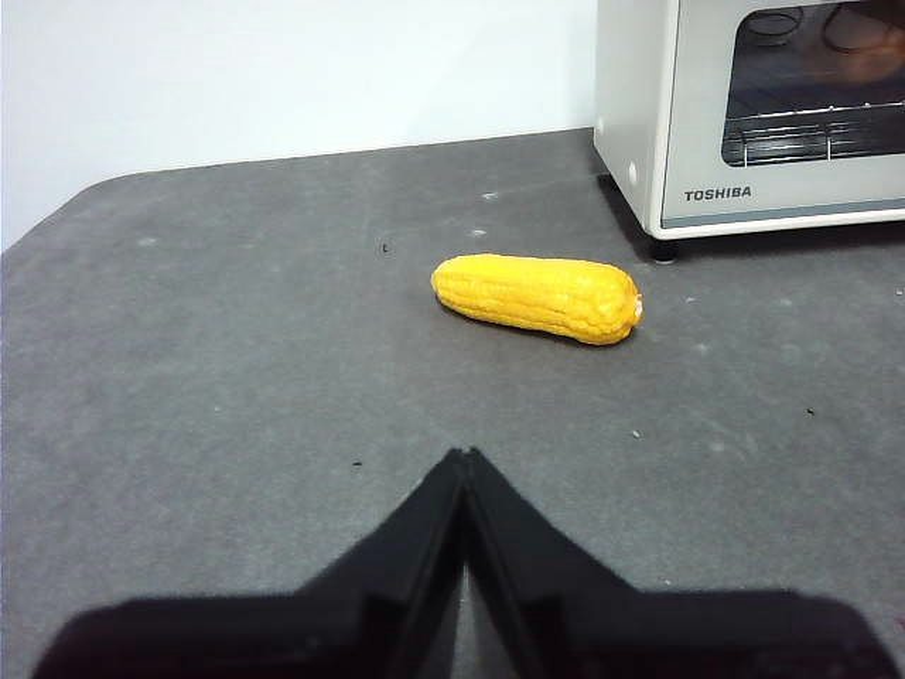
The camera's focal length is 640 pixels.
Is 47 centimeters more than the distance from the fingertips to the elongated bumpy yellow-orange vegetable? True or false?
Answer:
True
